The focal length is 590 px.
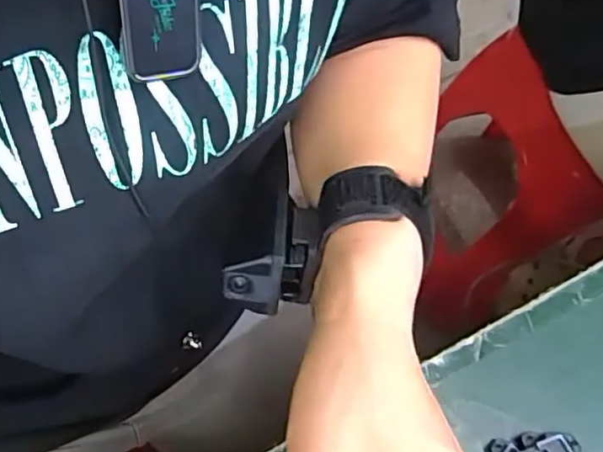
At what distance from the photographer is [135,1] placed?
0.610 ft

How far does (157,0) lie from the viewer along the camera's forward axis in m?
0.189

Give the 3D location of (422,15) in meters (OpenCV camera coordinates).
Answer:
(0.056, -0.106, 0.332)

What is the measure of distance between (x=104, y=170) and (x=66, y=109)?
0.093 ft

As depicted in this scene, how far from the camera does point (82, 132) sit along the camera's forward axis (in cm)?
21.1

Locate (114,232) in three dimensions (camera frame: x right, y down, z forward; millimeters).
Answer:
(-80, 3, 238)

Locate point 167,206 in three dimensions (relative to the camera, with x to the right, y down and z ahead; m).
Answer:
(-0.059, -0.008, 0.246)

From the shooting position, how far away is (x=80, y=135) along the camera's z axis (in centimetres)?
21.1

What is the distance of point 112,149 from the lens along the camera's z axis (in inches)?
8.59

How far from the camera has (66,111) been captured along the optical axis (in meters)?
0.204

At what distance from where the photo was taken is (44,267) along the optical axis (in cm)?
22.3

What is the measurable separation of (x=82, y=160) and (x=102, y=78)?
32 millimetres

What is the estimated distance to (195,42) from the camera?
0.203 m

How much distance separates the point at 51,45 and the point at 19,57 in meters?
0.011

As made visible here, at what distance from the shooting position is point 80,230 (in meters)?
0.227
